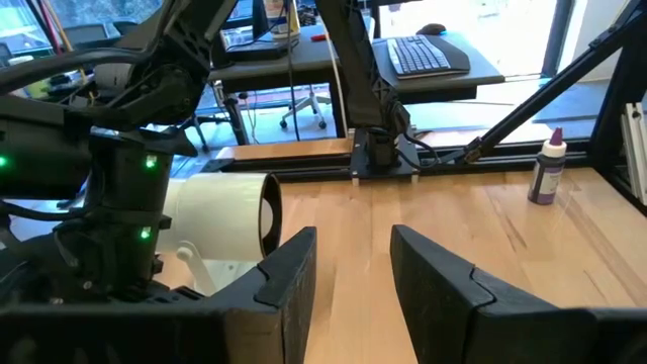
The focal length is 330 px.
1. Relative to the camera, is the point at [184, 147] farther off than the point at [203, 182]?
A) No
B) Yes
A
2. i need the depth for the point at [91, 32]
A) 1443 millimeters
B) 2679 millimeters
B
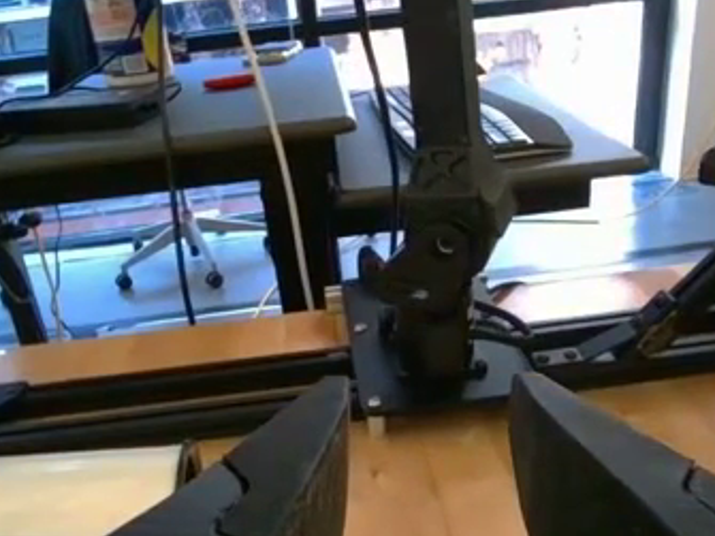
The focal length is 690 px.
3. Relative to the camera, is the point at [325, 67] farther off than the point at [581, 186]?
A) No
B) Yes
B
4. i need the depth for the point at [109, 45]
A) 505 millimeters
B) 1058 millimeters
B
